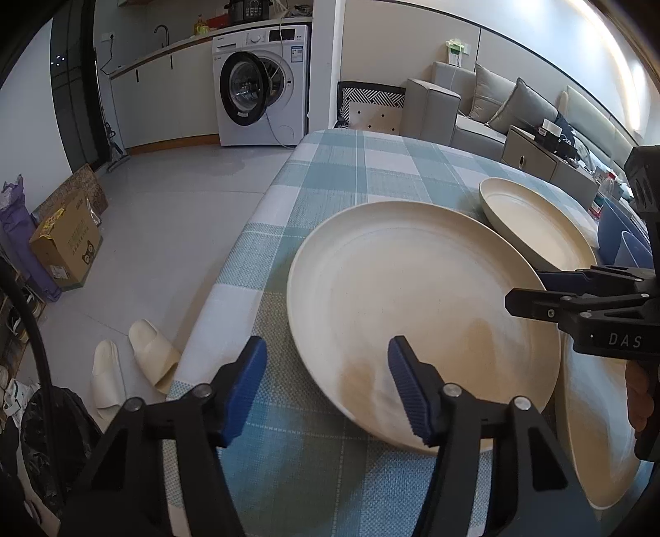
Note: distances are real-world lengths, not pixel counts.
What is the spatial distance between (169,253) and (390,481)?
100.7 centimetres

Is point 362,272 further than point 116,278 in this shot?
No

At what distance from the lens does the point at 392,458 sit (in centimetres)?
10.0

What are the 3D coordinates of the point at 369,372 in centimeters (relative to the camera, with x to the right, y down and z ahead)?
(2.3, 5.5, 13.3)

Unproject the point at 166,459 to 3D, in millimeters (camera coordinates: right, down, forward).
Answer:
(-85, 97, 85)

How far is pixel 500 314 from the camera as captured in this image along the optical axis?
0.161m

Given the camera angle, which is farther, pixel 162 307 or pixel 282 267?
pixel 162 307

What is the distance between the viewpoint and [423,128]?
3.622ft

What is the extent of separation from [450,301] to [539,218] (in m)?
0.256

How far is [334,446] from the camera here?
0.105 metres

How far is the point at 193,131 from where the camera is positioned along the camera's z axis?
1.522 m

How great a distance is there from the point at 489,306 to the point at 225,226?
38.65 inches

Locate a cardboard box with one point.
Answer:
(66, 244)

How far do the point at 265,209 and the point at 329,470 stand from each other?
21.9 centimetres

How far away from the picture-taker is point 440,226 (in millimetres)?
207

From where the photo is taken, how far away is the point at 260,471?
9.3 centimetres

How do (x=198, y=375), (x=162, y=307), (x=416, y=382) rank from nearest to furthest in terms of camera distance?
(x=416, y=382)
(x=198, y=375)
(x=162, y=307)

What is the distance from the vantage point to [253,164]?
1346 millimetres
